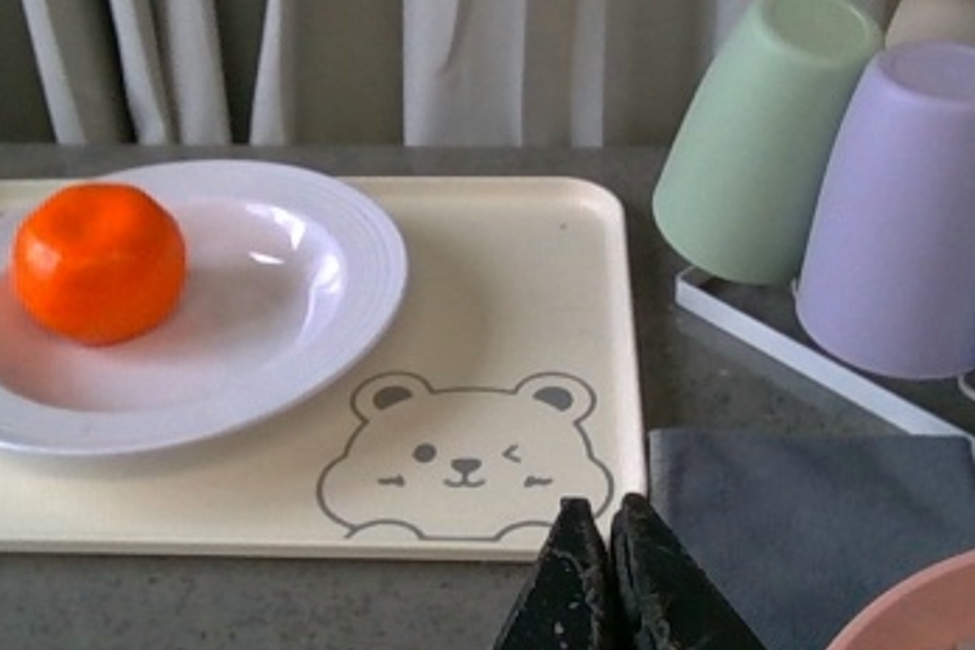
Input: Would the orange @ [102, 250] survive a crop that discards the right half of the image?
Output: Yes
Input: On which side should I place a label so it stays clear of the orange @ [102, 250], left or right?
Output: Right
